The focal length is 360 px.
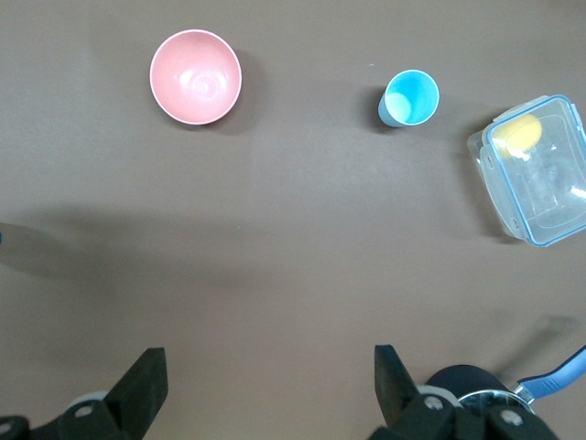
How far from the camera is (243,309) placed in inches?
23.87

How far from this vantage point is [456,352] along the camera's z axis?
2.031 feet

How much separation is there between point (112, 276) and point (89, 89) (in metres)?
0.309

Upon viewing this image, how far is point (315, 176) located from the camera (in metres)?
0.583

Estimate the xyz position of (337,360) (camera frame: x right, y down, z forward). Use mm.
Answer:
(74, 243, 618)

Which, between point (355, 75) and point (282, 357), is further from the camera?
point (282, 357)

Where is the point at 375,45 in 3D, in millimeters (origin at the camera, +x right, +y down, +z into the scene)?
(129, -281, 563)

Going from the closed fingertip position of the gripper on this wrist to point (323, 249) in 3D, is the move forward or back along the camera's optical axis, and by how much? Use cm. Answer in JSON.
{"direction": "forward", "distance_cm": 43.2}

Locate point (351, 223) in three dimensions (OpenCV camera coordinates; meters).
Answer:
(0.093, 0.003, 0.592)

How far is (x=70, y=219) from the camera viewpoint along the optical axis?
1.929 ft

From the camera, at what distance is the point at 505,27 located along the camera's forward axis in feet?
1.841

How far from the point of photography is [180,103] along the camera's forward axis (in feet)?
1.821

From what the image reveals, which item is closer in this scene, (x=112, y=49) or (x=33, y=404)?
(x=112, y=49)

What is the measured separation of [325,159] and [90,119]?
0.388 m

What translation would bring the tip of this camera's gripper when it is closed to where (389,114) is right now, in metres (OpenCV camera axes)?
(0.149, -0.216, 0.353)

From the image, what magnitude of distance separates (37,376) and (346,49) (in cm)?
76.7

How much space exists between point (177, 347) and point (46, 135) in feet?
1.361

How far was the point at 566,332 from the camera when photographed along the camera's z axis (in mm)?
617

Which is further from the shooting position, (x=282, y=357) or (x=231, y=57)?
(x=282, y=357)

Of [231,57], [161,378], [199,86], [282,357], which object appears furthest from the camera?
[282,357]

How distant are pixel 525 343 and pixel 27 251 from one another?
0.873 metres

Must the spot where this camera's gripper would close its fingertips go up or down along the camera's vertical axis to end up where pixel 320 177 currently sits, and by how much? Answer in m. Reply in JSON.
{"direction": "up", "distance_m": 0.132}

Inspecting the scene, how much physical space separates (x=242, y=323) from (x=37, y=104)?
491 millimetres

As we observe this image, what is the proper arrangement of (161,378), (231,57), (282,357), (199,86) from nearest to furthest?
(161,378)
(231,57)
(199,86)
(282,357)

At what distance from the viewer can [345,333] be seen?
0.613 meters

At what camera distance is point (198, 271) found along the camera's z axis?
0.599 meters

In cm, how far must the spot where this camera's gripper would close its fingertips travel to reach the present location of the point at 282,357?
48.6
